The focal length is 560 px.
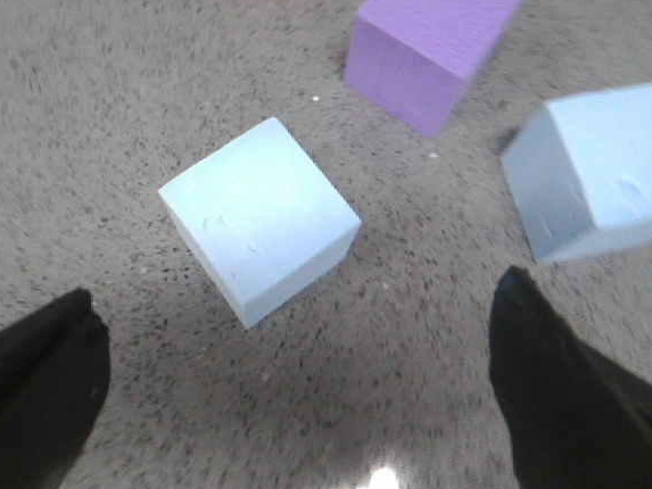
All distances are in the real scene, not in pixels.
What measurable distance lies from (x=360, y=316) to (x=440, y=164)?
0.314 ft

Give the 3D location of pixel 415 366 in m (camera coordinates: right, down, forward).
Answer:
(0.042, 0.058, 0.269)

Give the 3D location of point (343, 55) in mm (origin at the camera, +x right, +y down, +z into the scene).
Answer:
(10, -110, 320)

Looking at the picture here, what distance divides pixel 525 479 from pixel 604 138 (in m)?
0.20

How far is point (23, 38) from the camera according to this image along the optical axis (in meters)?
0.30

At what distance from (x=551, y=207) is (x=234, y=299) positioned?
154 mm

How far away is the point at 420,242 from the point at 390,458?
103mm

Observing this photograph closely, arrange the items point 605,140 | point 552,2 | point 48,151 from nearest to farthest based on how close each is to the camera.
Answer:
point 605,140 → point 48,151 → point 552,2

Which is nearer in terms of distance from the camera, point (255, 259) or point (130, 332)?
point (255, 259)

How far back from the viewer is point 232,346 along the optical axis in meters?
0.26

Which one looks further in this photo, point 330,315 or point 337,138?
point 337,138

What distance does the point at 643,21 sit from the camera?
0.35 m

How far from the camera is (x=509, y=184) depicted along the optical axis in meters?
0.30

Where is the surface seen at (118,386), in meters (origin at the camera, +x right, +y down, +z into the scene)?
(-0.093, 0.063, 0.254)

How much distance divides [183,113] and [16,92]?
0.09m

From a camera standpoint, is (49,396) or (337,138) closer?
(49,396)

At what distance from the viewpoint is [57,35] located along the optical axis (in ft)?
1.00

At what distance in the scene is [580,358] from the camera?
8.2 centimetres

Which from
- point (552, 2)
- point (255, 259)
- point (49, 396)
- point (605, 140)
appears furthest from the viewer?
point (552, 2)

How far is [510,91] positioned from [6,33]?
28.7 cm

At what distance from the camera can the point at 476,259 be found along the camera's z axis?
288 millimetres

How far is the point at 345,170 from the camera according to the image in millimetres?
297

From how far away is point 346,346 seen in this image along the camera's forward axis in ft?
0.88
